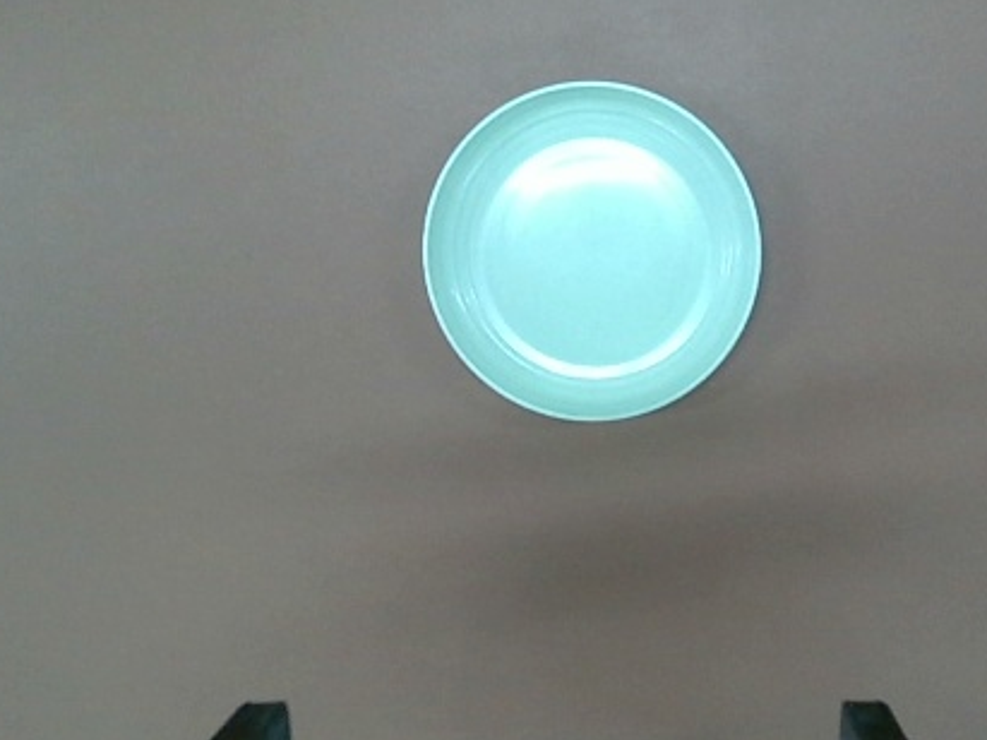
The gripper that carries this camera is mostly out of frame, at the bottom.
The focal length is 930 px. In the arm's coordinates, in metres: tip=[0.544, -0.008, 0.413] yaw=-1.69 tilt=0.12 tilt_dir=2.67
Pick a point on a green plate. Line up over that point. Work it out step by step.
Green plate: at (589, 239)
Going straight down, the gripper lands at: (637, 340)
Gap right in the image ≈ -0.028 m
Gap up in the image ≈ 0.061 m
Image right, in the arm's axes = (cos(yaw), sin(yaw)) = (cos(-1.69), sin(-1.69)) = (-0.119, -0.993)
Image up, in the arm's axes = (-sin(yaw), cos(yaw)) = (0.993, -0.119)
Move = gap right * image right + gap up * image up = -0.028 * (-0.119, -0.993) + 0.061 * (0.993, -0.119) = (0.064, 0.021) m
New position = tip + move = (0.544, -0.008) + (0.064, 0.021) = (0.608, 0.013) m
Length of the move = sqrt(0.064^2 + 0.021^2) = 0.067 m
Lined up already (within 0.02 m)? 0.067 >= 0.02, so no
